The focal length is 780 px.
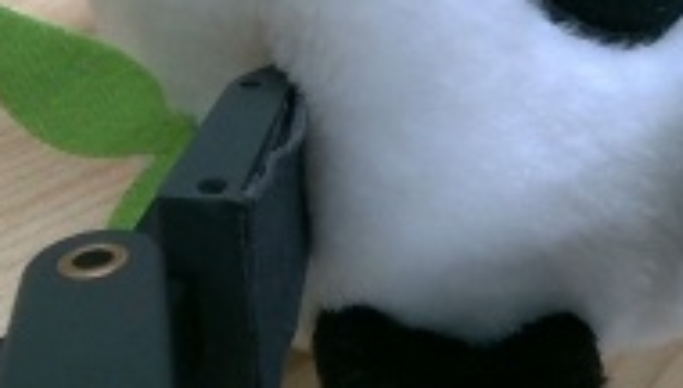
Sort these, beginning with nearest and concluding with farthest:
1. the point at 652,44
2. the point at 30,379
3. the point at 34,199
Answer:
the point at 30,379 < the point at 652,44 < the point at 34,199

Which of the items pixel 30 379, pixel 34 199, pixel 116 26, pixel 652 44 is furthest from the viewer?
pixel 34 199

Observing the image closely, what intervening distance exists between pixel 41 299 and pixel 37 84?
0.258 feet

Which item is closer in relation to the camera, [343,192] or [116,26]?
[343,192]

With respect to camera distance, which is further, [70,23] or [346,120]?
[70,23]

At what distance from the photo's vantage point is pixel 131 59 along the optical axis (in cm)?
12.9

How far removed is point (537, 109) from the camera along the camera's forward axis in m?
0.08

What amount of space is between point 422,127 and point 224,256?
0.03 meters

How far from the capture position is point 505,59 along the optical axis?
8.0 cm

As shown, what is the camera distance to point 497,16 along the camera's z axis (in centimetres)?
7.9

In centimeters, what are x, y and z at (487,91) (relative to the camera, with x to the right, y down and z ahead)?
(1.6, -1.1, 8.2)

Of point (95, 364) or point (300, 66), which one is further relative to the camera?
point (300, 66)

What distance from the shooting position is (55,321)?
0.214 feet

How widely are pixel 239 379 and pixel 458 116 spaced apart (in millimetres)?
34

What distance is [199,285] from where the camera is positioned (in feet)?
0.25

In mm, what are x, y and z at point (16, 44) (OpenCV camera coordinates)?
(-54, -25, 135)

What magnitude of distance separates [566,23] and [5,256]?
11.1cm

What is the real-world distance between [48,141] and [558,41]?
104mm

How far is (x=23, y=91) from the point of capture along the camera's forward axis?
0.14 meters

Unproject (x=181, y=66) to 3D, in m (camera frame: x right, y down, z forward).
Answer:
(-0.024, -0.020, 0.121)

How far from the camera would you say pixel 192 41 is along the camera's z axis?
0.372ft

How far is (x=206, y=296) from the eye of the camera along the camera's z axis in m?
0.08
